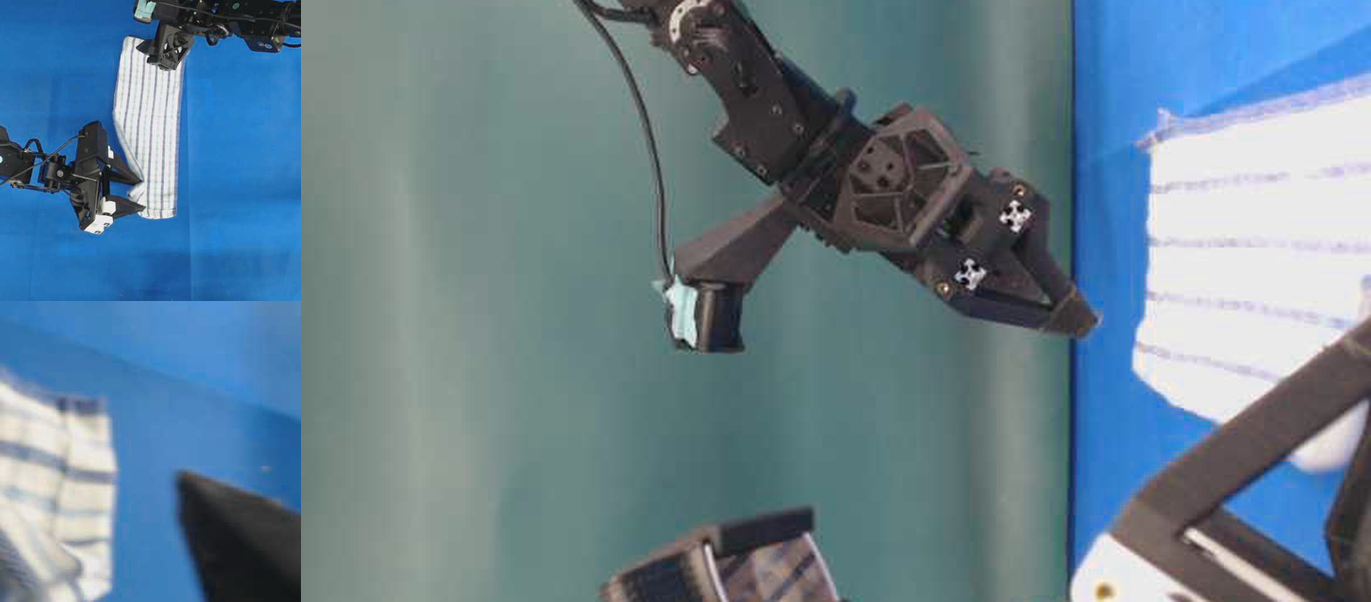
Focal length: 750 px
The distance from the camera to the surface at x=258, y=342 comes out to 325 millimeters.
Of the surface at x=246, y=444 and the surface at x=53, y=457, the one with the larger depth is the surface at x=246, y=444.
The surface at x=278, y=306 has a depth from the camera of 342 millimeters.
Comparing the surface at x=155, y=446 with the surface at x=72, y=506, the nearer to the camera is the surface at x=72, y=506.
